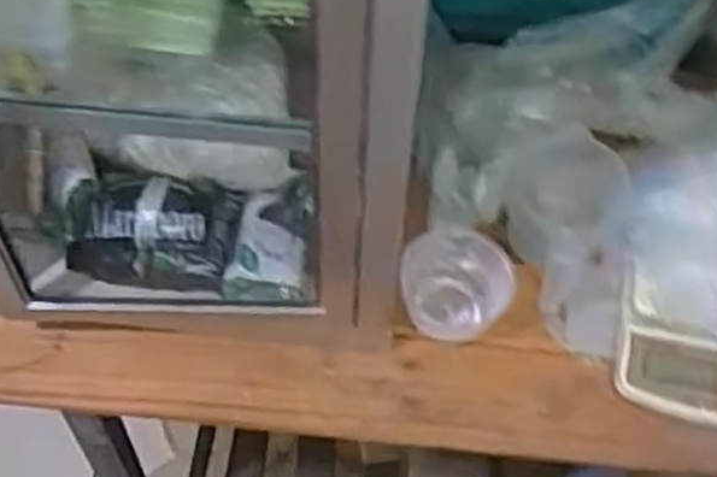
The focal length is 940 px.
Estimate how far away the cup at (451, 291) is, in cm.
83.5
